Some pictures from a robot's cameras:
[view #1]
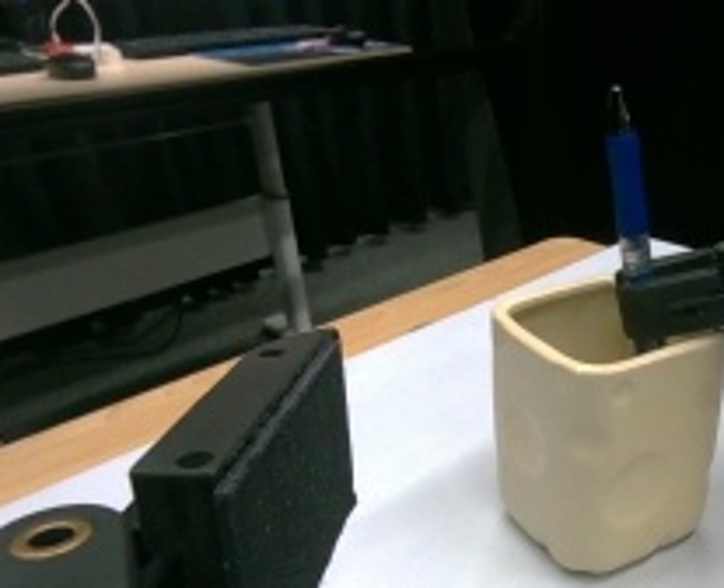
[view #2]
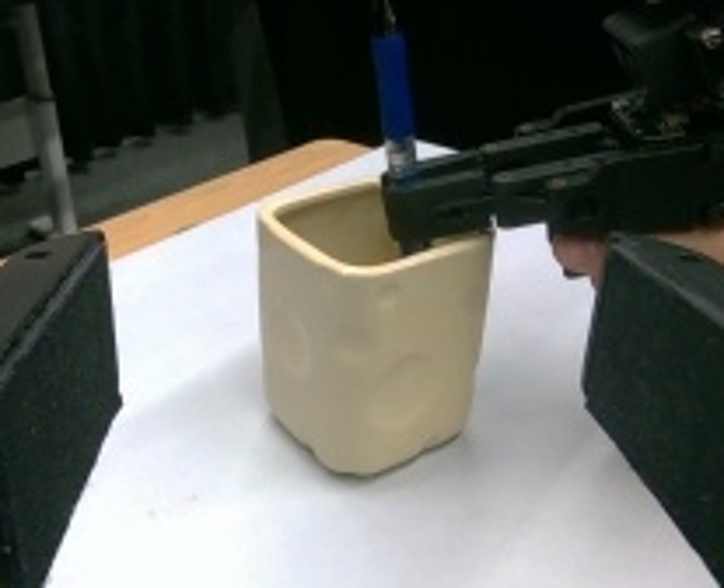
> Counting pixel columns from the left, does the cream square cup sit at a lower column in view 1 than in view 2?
no
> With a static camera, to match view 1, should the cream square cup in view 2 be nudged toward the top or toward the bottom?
toward the bottom
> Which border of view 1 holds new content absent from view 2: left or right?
left
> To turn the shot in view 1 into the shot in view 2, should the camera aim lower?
yes
